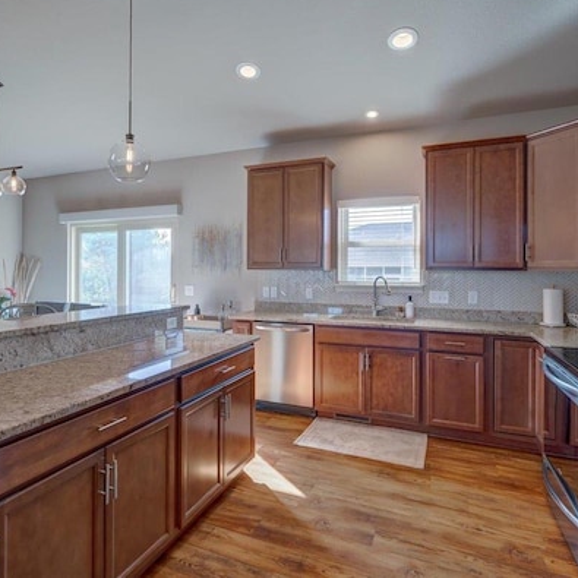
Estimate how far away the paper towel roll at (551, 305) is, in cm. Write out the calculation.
Endpoints: (553, 287), (553, 327)
Actual size ~ 32.1 cm
Size in the image = 327 - 287 = 40 px
Focal length ~ 410 px
Depth = focal length * actual size / size in the image = 410 * 32.1 / 40 = 329.0 cm
